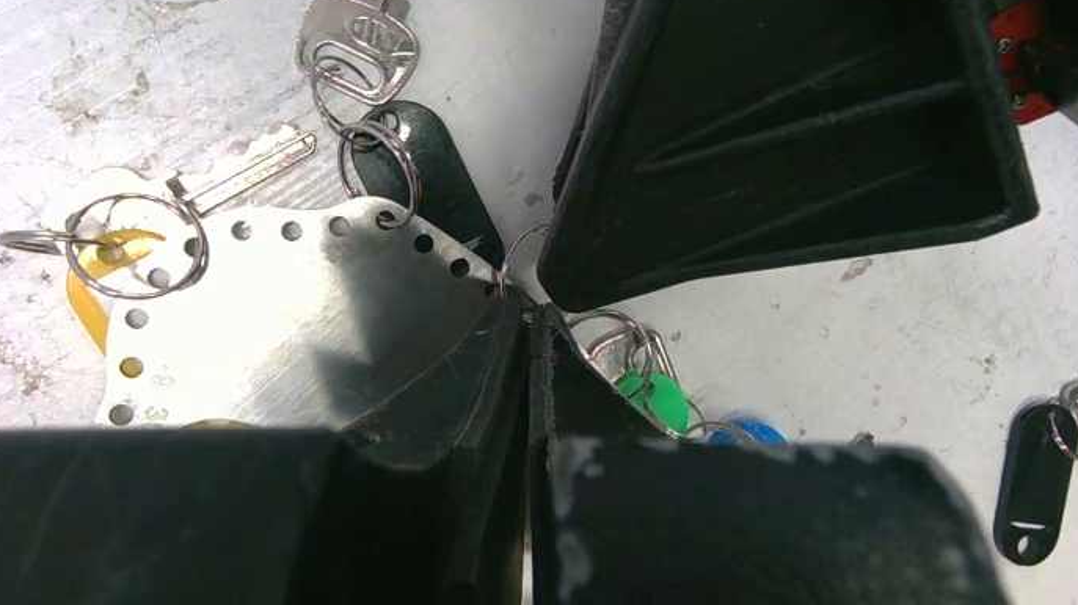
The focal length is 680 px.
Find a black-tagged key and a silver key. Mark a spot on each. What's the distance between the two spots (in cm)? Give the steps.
Black-tagged key: at (1037, 464), depth ≈ 19.8 cm
Silver key: at (353, 32), depth ≈ 14.9 cm
Offset in the image plane ≈ 21.8 cm
Depth offset = 19.8 − 14.9 = 4.9 cm
Straight-line distance = √(offset in the image plane² + depth offset²) = √(21.8² + 4.9²) = 22.3 cm
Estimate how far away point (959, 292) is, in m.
0.194
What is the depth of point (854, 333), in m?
0.184
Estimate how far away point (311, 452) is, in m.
0.035
